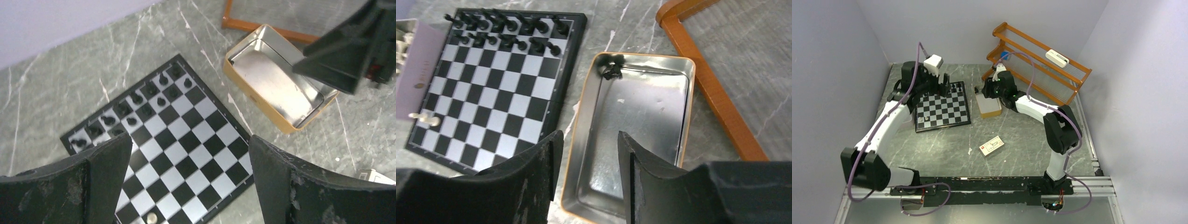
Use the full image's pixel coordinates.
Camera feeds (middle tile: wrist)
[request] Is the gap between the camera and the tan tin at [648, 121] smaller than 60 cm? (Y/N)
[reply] Y
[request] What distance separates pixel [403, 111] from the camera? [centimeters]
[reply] ~35.8 cm
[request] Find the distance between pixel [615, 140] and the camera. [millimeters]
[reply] ~266 mm
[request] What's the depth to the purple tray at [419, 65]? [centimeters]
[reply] ~37.6 cm
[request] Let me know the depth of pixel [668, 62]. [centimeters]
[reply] ~23.2 cm
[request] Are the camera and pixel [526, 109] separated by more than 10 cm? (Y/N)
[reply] Y
